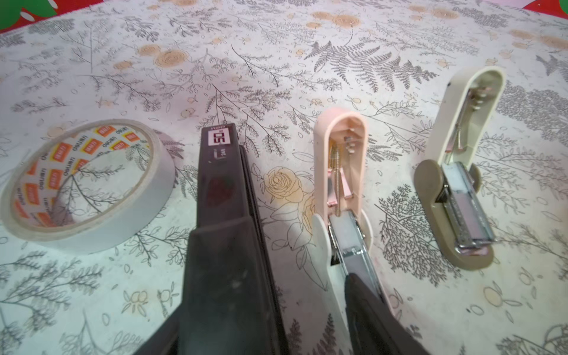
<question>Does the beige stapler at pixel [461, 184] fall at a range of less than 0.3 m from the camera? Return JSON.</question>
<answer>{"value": true}</answer>
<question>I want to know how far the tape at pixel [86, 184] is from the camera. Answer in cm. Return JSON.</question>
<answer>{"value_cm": 15.3}</answer>
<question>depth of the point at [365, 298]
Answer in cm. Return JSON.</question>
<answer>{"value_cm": 7.6}</answer>
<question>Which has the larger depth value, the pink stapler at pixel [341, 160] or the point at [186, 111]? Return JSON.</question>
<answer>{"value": "point at [186, 111]"}</answer>
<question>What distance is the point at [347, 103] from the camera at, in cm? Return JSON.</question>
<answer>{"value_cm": 20.5}</answer>
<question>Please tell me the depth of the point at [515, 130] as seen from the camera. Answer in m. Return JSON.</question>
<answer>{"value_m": 0.186}</answer>
